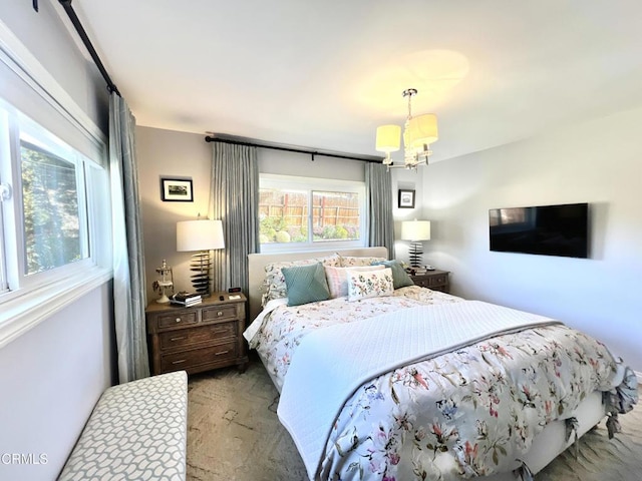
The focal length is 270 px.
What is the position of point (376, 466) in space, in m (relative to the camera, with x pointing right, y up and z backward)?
(0.22, -0.88, -1.05)

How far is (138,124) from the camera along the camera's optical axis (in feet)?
8.68

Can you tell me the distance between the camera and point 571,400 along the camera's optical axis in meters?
1.54

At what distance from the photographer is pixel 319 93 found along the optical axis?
6.77 ft

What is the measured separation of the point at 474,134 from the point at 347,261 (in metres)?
1.99

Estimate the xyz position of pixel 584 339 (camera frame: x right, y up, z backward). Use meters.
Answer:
(1.72, -0.65, -1.76)

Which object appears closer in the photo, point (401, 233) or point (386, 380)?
point (386, 380)

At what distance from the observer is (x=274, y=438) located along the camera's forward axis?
1855 millimetres

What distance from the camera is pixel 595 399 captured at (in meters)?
1.76

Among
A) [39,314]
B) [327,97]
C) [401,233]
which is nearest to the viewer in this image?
[39,314]

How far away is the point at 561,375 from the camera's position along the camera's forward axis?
154 centimetres

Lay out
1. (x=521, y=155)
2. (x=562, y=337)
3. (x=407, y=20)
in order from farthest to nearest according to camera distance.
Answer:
(x=521, y=155), (x=562, y=337), (x=407, y=20)

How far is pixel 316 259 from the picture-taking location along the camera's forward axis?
3.24m

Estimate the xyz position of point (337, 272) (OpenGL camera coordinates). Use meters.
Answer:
(0.17, -0.33, -2.84)

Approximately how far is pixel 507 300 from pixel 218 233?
3.50 meters

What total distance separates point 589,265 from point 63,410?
4127 millimetres

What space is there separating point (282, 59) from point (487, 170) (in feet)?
9.96

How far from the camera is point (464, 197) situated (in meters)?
3.78

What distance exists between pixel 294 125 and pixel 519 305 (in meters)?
3.33

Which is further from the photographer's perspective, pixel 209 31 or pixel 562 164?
pixel 562 164

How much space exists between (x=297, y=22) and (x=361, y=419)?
190cm

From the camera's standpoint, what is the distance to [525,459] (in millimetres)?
1433

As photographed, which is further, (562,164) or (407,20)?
(562,164)
